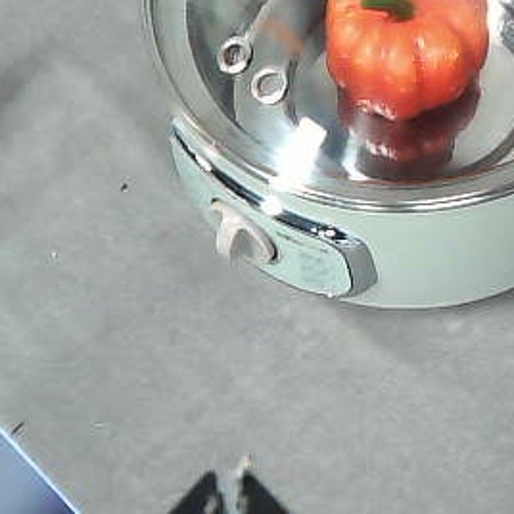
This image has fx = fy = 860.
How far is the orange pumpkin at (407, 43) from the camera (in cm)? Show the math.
True size ≈ 7.4 cm
Endpoints: (329, 46), (488, 41)
Size in the image = √((488 − 329)² + (46 − 41)²) = 159 px
Depth = focal length × true size ÷ size in the image = 860 × 7.4 ÷ 159 = 40.0 cm
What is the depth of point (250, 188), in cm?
37.5
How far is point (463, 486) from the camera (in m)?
0.436
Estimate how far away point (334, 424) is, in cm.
45.9
